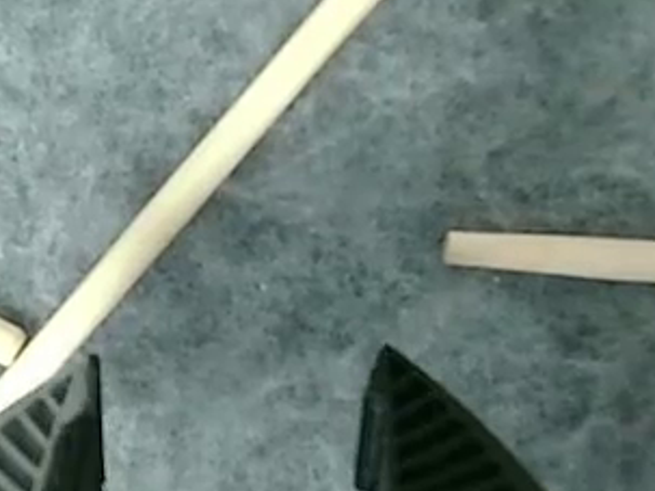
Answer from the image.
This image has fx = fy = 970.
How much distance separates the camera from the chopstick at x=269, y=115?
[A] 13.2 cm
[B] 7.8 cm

[A] 13.2 cm

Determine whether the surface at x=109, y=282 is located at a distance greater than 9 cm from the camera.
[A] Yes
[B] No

[A] Yes

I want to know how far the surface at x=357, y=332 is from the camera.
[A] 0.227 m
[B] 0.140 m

[B] 0.140 m

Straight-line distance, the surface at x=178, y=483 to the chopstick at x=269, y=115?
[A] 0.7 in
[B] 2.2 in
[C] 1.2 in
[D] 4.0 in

[B] 2.2 in

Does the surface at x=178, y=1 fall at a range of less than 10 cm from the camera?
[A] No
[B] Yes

[A] No

